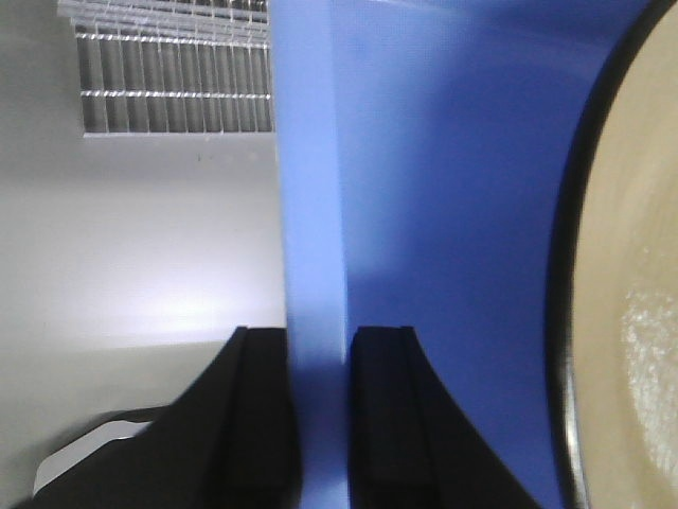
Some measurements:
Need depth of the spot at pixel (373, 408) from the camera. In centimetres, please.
8.3 cm
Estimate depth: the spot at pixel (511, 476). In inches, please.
2.7 in
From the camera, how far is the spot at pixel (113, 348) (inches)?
39.8 in
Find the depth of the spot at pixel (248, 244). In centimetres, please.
111.5 cm
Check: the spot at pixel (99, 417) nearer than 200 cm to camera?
Yes
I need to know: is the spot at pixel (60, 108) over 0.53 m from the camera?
Yes
